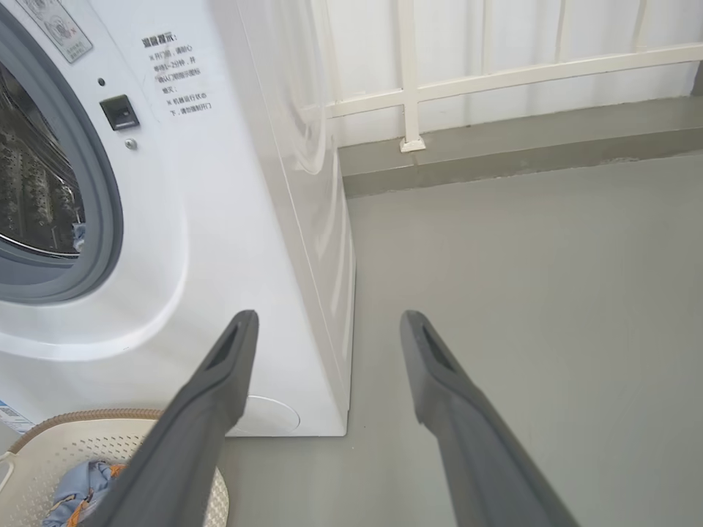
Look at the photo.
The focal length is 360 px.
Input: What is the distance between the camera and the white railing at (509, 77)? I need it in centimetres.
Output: 94.0 cm
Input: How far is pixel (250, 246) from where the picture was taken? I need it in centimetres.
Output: 28.0 cm
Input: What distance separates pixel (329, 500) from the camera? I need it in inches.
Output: 17.0 in
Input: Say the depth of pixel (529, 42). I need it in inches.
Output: 36.5 in
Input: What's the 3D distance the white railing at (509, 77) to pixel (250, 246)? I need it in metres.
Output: 0.937 m
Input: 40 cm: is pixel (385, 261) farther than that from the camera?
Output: yes
